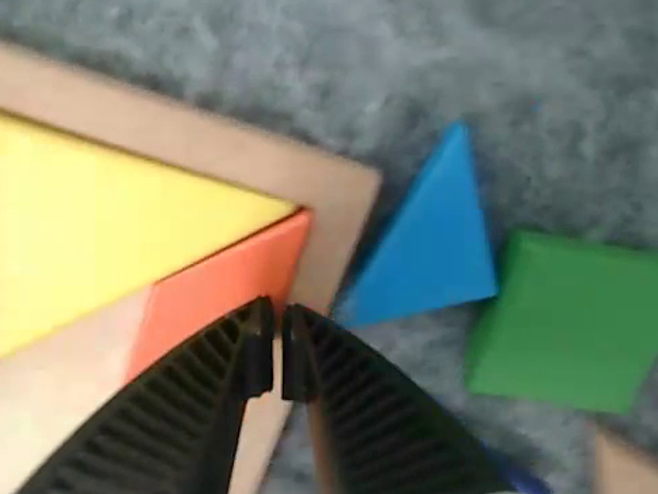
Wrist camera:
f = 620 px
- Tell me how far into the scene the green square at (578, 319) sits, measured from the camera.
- 0.124 meters
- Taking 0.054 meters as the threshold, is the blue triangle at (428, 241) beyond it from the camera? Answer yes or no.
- yes
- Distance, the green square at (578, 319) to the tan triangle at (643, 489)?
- 0.049 meters
